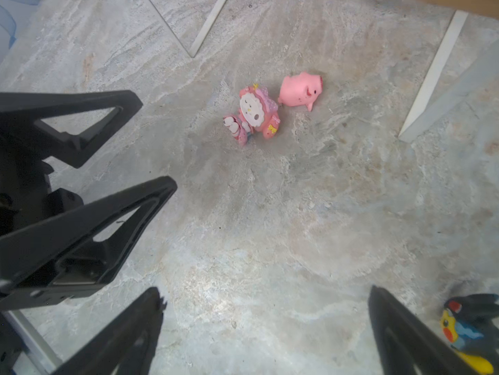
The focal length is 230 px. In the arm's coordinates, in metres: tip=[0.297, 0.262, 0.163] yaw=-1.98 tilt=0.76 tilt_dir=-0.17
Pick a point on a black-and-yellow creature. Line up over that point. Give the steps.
Black-and-yellow creature: pixel (471, 323)
Going straight down, the gripper lands at: (301, 262)
Gap right in the picture ≈ 0.125 m
Gap up in the picture ≈ -0.031 m
Picture right, in the arm's axes = (cos(yaw), sin(yaw)) = (cos(-1.98), sin(-1.98)) = (-0.398, -0.917)
Picture up, in the arm's axes = (-sin(yaw), cos(yaw)) = (0.917, -0.398)
Move = gap right × picture right + gap up × picture up = 0.125 × (-0.398, -0.917) + (-0.031) × (0.917, -0.398) = (-0.078, -0.102) m
Goal = tip + move = (0.297, 0.262) + (-0.078, -0.102) = (0.219, 0.160) m
Length of the move = √((-0.078)² + (-0.102)²) = 0.128 m
Lined up before the move (within 0.02 m)? 0.128 ≥ 0.02, so no
